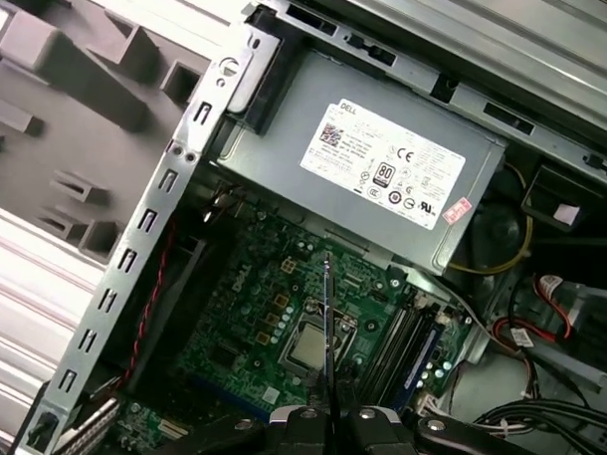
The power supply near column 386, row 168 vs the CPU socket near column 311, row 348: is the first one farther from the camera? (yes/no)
No.
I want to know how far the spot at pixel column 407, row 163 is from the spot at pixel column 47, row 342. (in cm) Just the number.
36
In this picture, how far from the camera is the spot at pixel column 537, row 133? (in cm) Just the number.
20
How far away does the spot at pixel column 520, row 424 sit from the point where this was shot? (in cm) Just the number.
29
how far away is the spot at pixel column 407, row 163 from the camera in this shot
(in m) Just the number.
0.21
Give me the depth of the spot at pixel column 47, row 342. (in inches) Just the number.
14
